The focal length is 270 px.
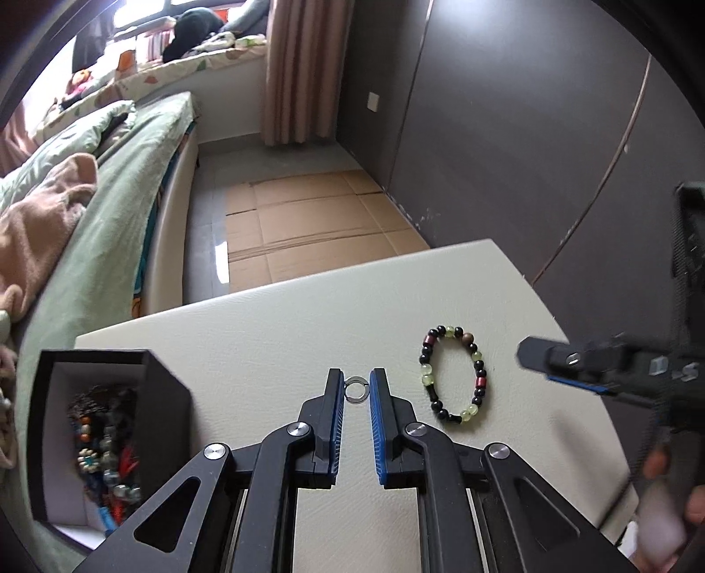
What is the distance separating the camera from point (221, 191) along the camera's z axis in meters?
1.027

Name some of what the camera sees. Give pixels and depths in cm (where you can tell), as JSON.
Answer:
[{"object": "bed", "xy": [110, 199]}, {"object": "black jewelry box", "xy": [110, 423]}, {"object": "small silver ring", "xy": [355, 389]}, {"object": "cream tabletop", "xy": [273, 335], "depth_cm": 18.1}]

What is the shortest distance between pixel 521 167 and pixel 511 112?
14.8 cm

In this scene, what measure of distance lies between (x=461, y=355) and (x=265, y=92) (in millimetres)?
1431

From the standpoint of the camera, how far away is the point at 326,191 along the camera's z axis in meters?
1.083

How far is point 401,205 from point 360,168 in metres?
0.395

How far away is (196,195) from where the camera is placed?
0.996 metres

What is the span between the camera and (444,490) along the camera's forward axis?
0.048m

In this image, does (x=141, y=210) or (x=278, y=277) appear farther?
(x=278, y=277)

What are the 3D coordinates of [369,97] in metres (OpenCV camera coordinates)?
(0.069, -0.968, 0.981)

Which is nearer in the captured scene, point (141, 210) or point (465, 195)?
point (141, 210)

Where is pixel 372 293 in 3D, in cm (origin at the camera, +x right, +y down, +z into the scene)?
(1.4, -1.0, 21.2)

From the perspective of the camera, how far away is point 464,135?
2.038 ft

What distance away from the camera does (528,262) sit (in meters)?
0.567

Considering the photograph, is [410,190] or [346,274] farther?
[410,190]

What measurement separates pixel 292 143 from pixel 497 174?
123.9 cm

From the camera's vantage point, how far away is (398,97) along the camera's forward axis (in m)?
0.809

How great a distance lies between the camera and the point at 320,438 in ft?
0.233
